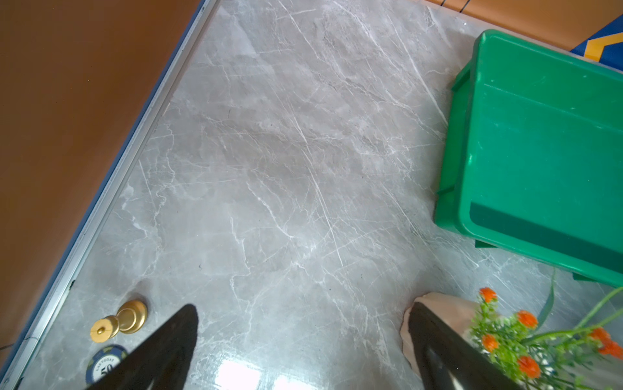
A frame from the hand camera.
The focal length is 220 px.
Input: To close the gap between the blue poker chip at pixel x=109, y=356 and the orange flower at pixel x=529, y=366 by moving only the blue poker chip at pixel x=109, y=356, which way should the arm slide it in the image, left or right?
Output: right
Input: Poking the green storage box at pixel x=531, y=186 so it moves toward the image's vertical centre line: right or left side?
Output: right
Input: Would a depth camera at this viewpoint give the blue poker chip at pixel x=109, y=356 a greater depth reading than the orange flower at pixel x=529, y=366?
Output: yes
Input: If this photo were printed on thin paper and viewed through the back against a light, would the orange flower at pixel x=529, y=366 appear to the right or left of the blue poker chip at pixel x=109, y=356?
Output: left
